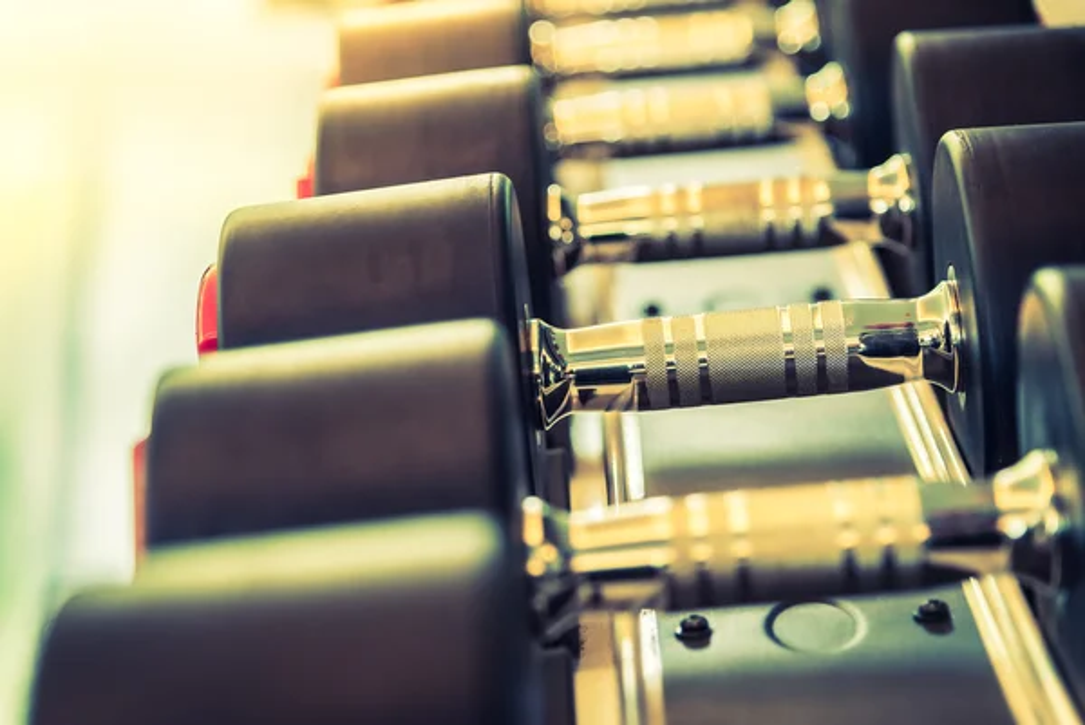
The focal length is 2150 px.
The dumbbell handle shaft at column 801, row 539: how wide?
It's about 2.8 centimetres across.
So how long's the knurled grip at column 709, row 217?
My estimate is 8.4 centimetres.
Length of the dumbbell handle shaft at column 801, row 539 (longest side)?
I'd guess 13.4 centimetres.
Could you check which is nearer to the camera, the dumbbell handle shaft at column 801, row 539 or the knurled grip at column 709, row 217?
Going with the dumbbell handle shaft.
